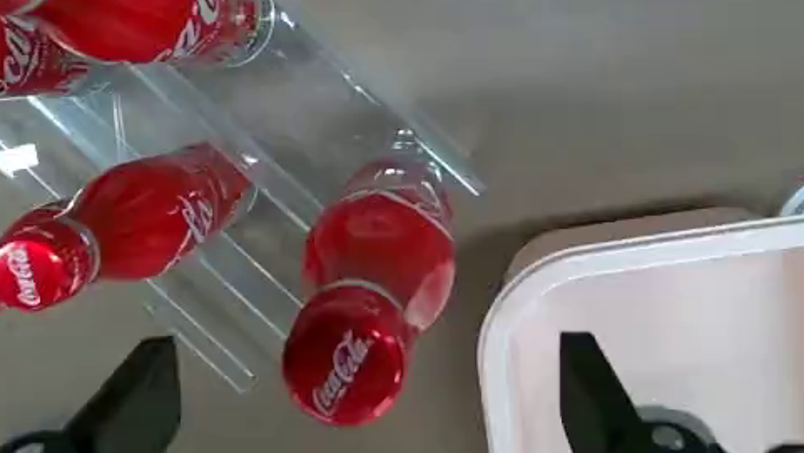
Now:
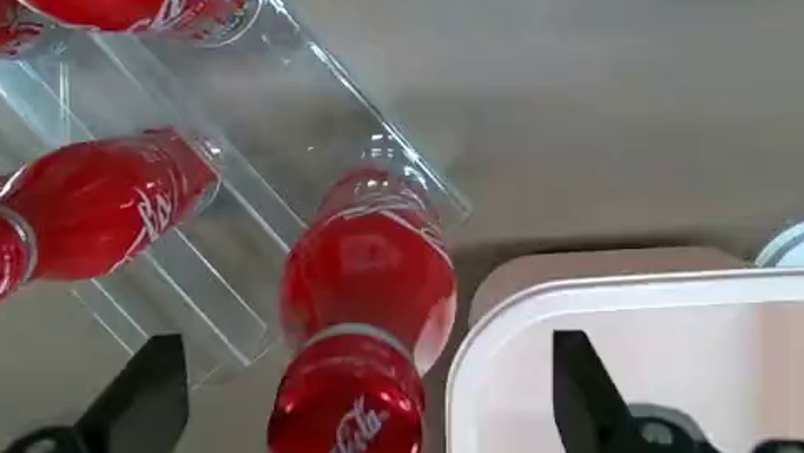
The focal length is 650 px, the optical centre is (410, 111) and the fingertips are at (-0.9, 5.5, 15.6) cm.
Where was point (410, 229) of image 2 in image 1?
[406, 205]
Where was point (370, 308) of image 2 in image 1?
[368, 269]
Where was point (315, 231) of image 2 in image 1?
[327, 214]
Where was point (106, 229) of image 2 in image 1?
[156, 234]
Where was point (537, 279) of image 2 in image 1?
[561, 248]
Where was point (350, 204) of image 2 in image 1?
[357, 189]
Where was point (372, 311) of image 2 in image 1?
[370, 271]
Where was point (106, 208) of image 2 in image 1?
[155, 215]
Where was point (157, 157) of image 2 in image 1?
[197, 169]
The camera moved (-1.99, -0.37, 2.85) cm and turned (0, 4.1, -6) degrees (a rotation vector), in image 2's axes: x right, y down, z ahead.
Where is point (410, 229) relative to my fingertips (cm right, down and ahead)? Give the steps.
Match in image 1: (406, 205)
Lens distortion: small
Corrected for the turn = (406, 205) rotated by (0, -4.1, 6) degrees = (350, 202)
Disparity in x = 350 − 410 = -60 px
Pixels from centre = 350 − 410 = -60 px
Depth = (focal length × move right − pixels from centre × move ahead) ÷ disparity = (650 × (-1.99) − (-60) × 2.85) ÷ (-60) = (-1293.5 − (-171)) ÷ (-60) = -1122.5 ÷ (-60) = 18.7 cm
Right of the camera = (x − centre x) × depth ÷ focal length = (410 − 410) × 18.7 ÷ 650 = 0.0 cm
Down from the camera = (y − centre y) × depth ÷ focal length = (229 − 111) × 18.7 ÷ 650 = 3.4 cm
Offset = (right, down, depth) − fingertips = (0.0, 3.4, 18.7) − (-0.9, 5.5, 15.6) = (0.9, -2.1, 3.1) cm
Between the fingers? no
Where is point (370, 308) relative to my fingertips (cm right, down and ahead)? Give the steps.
Match in image 1: (368, 269)
Lens distortion: small
Corrected for the turn = (368, 269) rotated by (0, -4.1, 6) degrees = (305, 263)
Disparity in x = 305 − 370 = -65 px
Pixels from centre = 305 − 410 = -105 px
Depth = (focal length × move right − pixels from centre × move ahead) ÷ disparity = (650 × (-1.99) − (-105) × 2.85) ÷ (-65) = (-1293.5 − (-299.25)) ÷ (-65) = -994.25 ÷ (-65) = 15.3 cm
Right of the camera = (x − centre x) × depth ÷ focal length = (370 − 410) × 15.3 ÷ 650 = -0.9 cm
Down from the camera = (y − centre y) × depth ÷ focal length = (308 − 111) × 15.3 ÷ 650 = 4.6 cm
Offset = (right, down, depth) − fingertips = (-0.9, 4.6, 15.3) − (-0.9, 5.5, 15.6) = (0.0, -0.9, -0.3) cm
Between the fingers? yes
